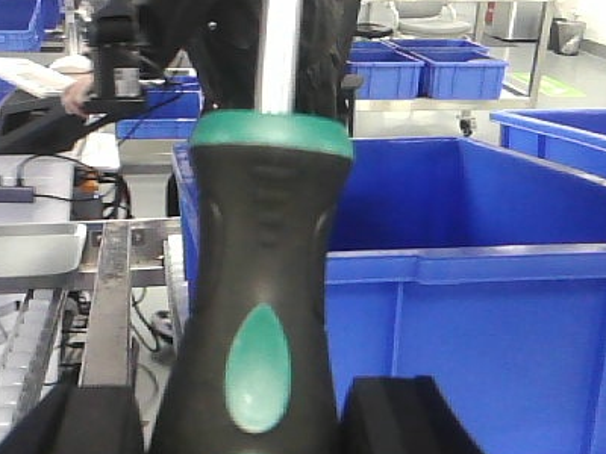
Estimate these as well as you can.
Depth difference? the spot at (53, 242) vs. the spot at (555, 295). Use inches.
19.7in.
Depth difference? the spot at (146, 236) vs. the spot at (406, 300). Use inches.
21.1in.
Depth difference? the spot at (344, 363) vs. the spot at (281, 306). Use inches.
13.6in.
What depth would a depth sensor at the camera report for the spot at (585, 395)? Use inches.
19.4in.
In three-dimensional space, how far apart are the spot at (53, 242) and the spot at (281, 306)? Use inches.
36.2in.
